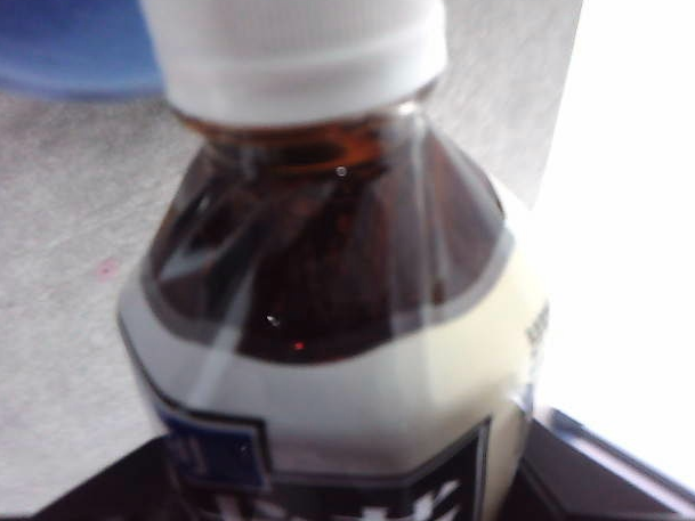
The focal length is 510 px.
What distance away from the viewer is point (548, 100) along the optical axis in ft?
1.990

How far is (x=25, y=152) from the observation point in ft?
0.581

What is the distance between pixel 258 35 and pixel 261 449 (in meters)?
0.051

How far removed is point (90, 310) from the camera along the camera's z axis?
23.0cm

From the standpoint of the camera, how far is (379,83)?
6.3cm

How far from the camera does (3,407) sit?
0.218 m

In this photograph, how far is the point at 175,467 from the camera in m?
0.078

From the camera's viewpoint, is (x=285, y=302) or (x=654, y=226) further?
(x=654, y=226)

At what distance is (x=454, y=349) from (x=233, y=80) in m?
0.041

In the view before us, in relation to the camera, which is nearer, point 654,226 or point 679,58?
point 679,58

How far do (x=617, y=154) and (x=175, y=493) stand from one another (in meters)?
0.677

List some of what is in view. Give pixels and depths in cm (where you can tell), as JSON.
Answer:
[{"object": "cup", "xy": [48, 41]}, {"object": "bottle", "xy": [331, 314], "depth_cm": 6.0}]

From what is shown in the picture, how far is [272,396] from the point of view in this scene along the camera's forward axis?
0.210 ft

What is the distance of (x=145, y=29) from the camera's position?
0.183 meters

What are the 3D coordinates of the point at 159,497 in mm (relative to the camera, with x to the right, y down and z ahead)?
(-26, 33, 72)

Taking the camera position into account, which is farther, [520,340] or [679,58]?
[679,58]

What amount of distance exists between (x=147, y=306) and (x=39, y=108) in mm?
138

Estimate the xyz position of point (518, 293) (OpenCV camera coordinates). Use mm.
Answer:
(68, 13, 205)
